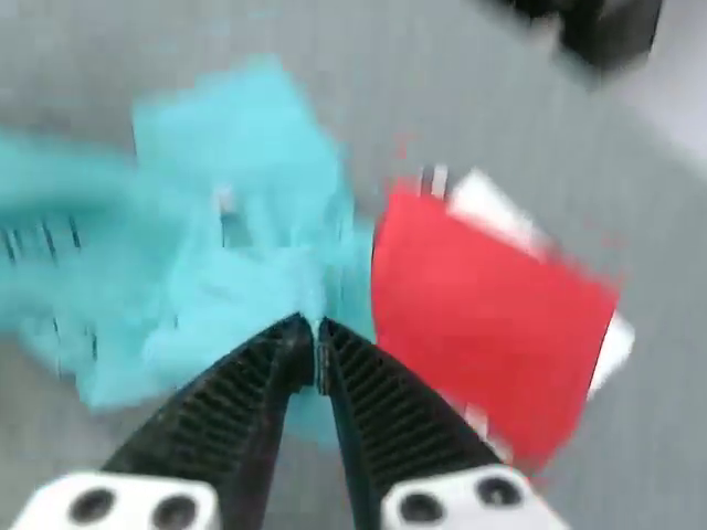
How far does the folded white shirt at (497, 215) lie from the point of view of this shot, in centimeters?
roughly 38.8 cm
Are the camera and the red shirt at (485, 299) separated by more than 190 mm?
yes
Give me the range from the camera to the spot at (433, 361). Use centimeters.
roughly 29.4 cm
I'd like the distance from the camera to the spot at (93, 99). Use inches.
roughly 12.5 in
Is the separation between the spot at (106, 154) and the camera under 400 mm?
yes
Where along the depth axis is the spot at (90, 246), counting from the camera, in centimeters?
roughly 25.8 cm
